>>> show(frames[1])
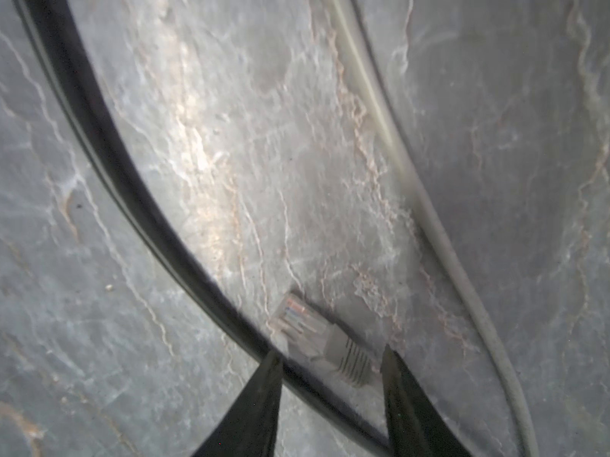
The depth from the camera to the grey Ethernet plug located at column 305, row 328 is 99 millimeters.
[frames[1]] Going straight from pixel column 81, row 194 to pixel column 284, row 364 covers 93 millimeters.
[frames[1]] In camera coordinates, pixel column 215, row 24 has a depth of 71 millimeters.
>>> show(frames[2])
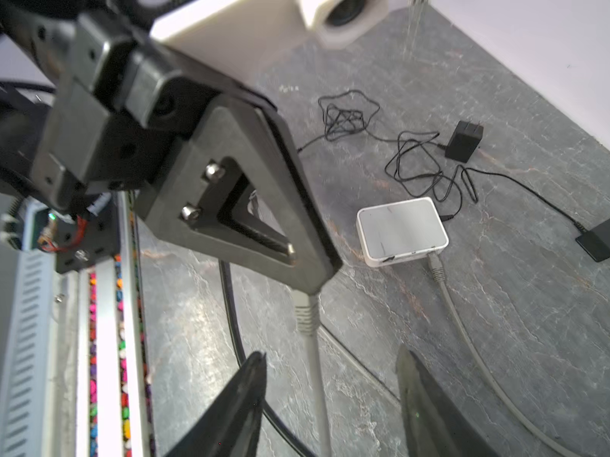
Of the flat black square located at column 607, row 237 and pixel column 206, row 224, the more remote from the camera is the flat black square located at column 607, row 237.
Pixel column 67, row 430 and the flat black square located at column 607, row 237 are 623 millimeters apart.
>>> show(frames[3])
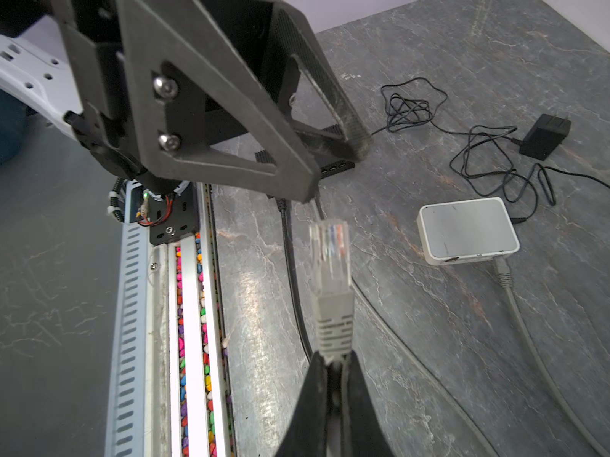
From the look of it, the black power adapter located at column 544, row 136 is 302 millimeters from the camera.
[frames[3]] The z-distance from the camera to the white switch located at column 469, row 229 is 293 millimeters.
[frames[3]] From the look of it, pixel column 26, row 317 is 403 millimeters from the camera.
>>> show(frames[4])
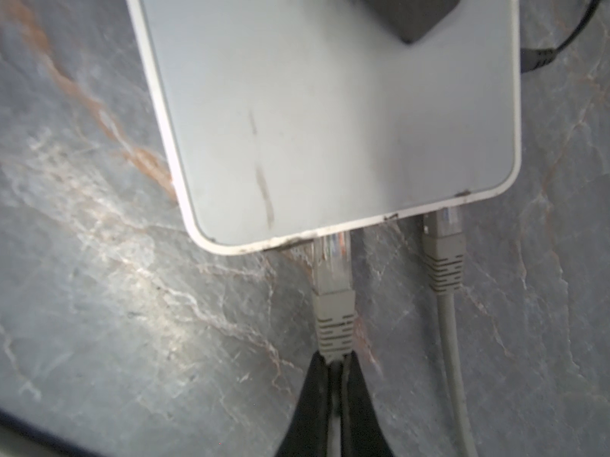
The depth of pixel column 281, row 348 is 103 millimeters.
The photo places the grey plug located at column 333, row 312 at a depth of 84 millimeters.
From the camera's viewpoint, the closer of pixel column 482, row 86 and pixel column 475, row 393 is pixel column 482, row 86.
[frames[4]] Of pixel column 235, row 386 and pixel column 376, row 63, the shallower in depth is pixel column 376, row 63.
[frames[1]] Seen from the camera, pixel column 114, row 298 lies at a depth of 104 millimeters.
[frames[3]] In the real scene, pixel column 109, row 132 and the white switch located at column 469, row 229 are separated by 336 millimeters, point to point.
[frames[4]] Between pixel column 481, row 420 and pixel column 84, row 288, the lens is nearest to pixel column 84, row 288.
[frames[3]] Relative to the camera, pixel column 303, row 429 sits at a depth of 64 millimeters.
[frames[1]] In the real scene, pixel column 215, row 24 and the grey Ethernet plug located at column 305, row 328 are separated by 95 millimeters, point to point.
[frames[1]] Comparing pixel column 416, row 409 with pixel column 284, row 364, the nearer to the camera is pixel column 416, row 409.
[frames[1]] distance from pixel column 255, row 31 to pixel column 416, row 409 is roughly 104 millimeters
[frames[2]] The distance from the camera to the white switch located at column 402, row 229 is 312 millimeters.
